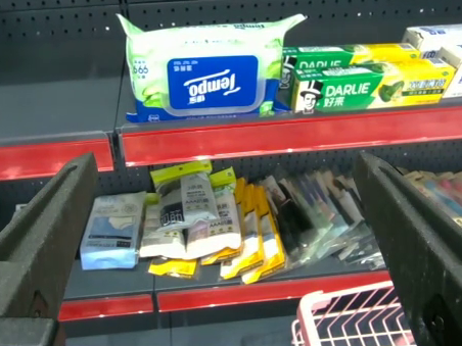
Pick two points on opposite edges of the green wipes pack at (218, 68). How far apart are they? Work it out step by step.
Real span ≈ 17.3 cm
Edges: (130, 68), (281, 68)
Span in pixels = 281 - 130 = 151 px
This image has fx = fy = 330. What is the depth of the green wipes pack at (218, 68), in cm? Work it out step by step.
Depth = focal length × real span / span in pixels = 330 × 17.3 / 151 = 37.8 cm
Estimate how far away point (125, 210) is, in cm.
79.5
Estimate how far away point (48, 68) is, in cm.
52.7
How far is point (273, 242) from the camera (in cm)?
82.6
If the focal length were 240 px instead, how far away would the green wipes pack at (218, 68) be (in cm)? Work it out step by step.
Depth = focal length × real span / span in pixels = 240 × 17.3 / 151 = 27.5 cm
